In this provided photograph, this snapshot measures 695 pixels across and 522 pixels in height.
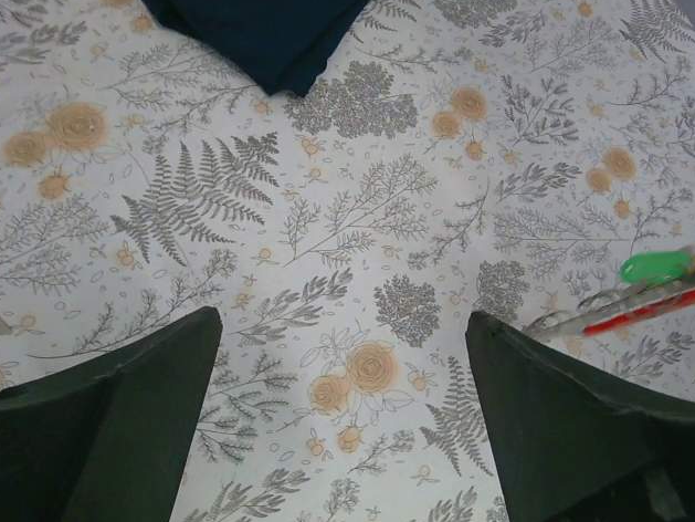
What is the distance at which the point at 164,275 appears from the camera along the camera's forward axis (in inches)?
13.18

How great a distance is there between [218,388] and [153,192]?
166 millimetres

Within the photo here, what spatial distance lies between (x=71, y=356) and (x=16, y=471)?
11.42 inches

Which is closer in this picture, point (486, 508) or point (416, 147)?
point (486, 508)

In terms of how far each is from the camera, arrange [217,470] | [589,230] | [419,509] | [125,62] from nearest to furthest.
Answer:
[217,470]
[419,509]
[125,62]
[589,230]

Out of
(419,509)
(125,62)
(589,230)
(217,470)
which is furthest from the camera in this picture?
(589,230)

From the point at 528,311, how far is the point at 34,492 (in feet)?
1.283

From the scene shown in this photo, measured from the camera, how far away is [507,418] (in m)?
0.114

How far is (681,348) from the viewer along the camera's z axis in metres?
0.416

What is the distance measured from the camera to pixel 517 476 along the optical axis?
0.349ft

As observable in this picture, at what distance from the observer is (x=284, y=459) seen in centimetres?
31.6

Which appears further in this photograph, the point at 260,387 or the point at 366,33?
the point at 366,33

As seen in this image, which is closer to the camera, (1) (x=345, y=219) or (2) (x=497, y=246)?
(1) (x=345, y=219)

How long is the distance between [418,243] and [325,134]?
13.3cm

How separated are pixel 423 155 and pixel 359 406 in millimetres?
239

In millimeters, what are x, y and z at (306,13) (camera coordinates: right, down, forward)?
(-39, -234, 406)

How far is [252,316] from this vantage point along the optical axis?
1.115 ft

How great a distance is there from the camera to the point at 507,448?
113 millimetres

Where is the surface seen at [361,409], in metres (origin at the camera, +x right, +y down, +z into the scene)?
(0.011, 0.117, 0.337)

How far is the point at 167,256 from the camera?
13.35 inches

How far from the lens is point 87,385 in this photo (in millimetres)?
81

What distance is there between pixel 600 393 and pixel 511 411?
0.116 feet

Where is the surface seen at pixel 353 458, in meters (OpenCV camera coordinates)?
(0.004, 0.151, 0.326)
